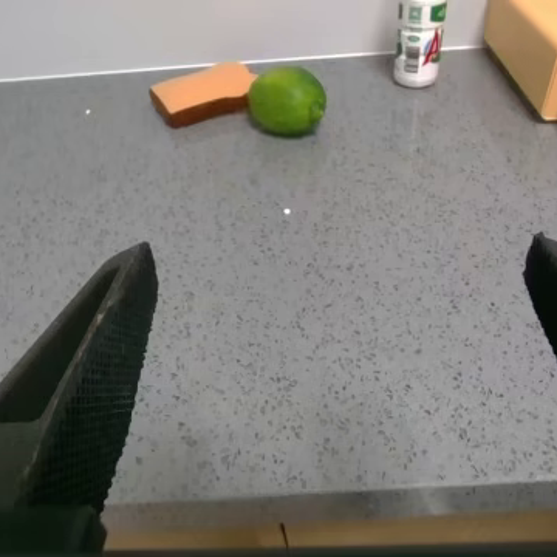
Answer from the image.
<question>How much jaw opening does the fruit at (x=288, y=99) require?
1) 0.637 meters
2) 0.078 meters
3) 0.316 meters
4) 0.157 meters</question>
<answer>2)</answer>
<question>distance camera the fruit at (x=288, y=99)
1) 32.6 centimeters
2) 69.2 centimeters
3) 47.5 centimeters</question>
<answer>3)</answer>
